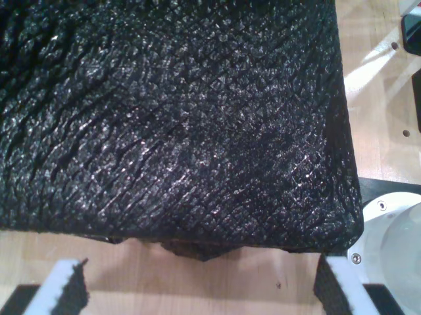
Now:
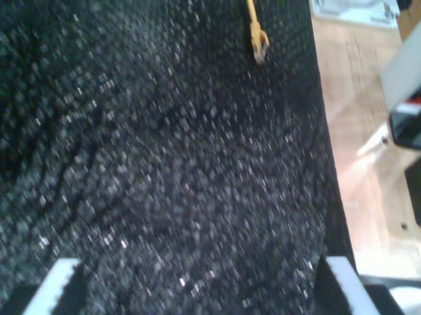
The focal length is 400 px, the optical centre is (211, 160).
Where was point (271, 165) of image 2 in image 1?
[271, 54]
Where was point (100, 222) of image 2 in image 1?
[80, 106]
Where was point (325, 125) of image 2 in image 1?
[334, 17]
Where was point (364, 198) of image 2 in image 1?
[367, 104]
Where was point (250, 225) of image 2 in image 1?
[245, 116]
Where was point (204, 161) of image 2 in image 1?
[196, 47]
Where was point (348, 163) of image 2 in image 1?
[353, 67]
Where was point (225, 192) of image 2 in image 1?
[219, 81]
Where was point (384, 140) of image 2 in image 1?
[394, 44]
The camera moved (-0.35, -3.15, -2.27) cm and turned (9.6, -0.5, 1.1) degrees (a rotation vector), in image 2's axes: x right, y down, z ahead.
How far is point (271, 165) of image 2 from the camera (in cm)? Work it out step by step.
Match in image 1: (271, 54)
Lens distortion: small
With the camera's turn undone = (271, 54) rotated by (-9.6, 0.5, -1.1) degrees = (271, 122)
Shift in y = 122 - 165 = -43 px
Pixels from centre = 122 - 160 = -38 px
Depth = (focal length × move down - pixels from centre × move ahead) / shift = (400 × (-3.15) - (-38) × (-2.27)) / (-43) = (-1260 - 86.26) / (-43) = -1346.26 / (-43) = 31.3 cm
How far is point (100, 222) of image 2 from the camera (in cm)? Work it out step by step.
Match in image 1: (80, 106)
Lens distortion: small
With the camera's turn undone = (80, 106) rotated by (-9.6, 0.5, -1.1) degrees = (85, 176)
Shift in y = 176 - 222 = -46 px
Pixels from centre = 176 - 160 = 16 px
Depth = (focal length × move down - pixels from centre × move ahead) / shift = (400 × (-3.15) - 16 × (-2.27)) / (-46) = (-1260 - (-36.32)) / (-46) = -1223.68 / (-46) = 26.6 cm
